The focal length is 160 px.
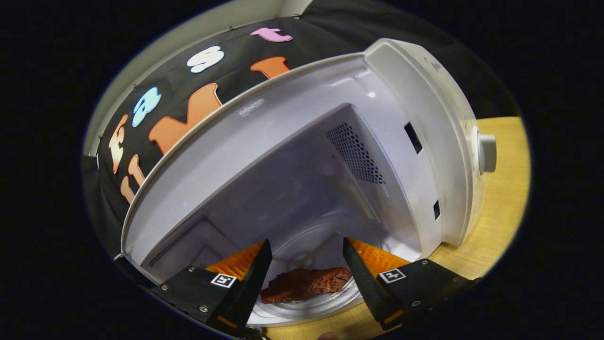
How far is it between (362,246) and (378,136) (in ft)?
0.34

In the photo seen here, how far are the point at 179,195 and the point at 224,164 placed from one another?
0.118 feet

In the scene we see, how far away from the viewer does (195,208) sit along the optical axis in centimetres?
6.4

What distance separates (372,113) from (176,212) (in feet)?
0.42

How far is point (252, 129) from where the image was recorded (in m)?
0.07

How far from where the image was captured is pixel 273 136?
6.7 cm

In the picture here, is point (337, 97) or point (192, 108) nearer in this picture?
point (337, 97)

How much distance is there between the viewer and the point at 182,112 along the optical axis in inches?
16.47

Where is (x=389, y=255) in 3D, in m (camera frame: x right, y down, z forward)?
(0.067, 0.073, 0.087)

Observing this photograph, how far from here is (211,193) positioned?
0.07 metres

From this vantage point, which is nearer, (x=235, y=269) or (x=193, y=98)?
(x=235, y=269)

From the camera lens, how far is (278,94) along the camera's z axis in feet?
0.21

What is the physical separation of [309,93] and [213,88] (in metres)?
0.64

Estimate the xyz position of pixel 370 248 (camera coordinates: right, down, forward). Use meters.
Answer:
(0.057, 0.072, 0.105)

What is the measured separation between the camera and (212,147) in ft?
0.21

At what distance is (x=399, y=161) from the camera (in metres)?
0.08
